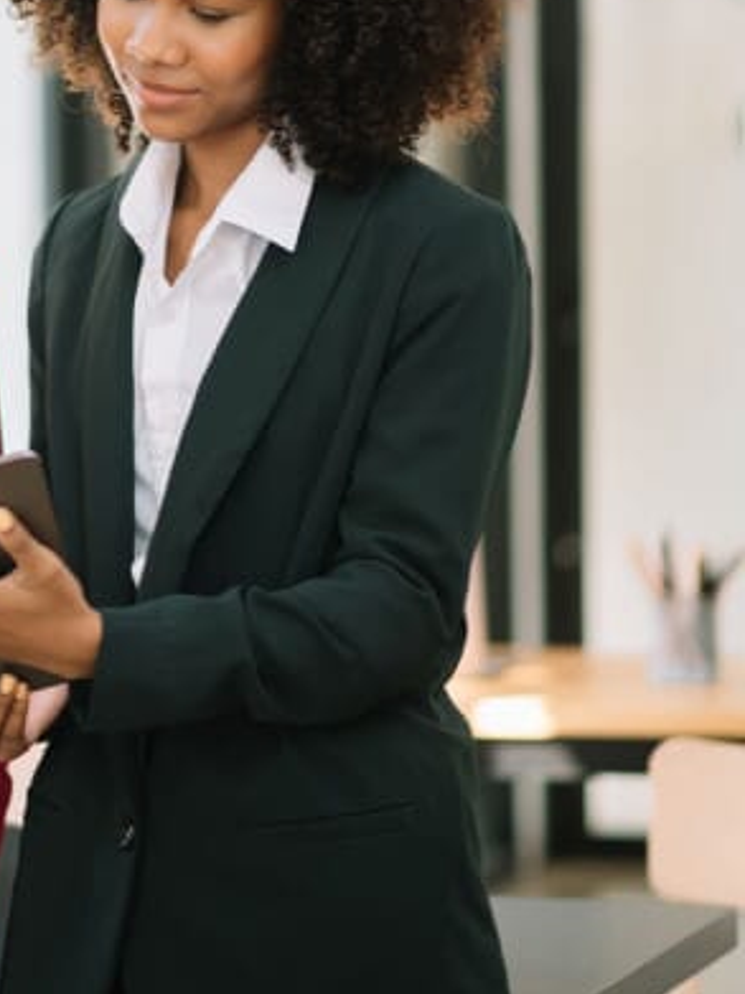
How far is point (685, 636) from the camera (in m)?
4.836
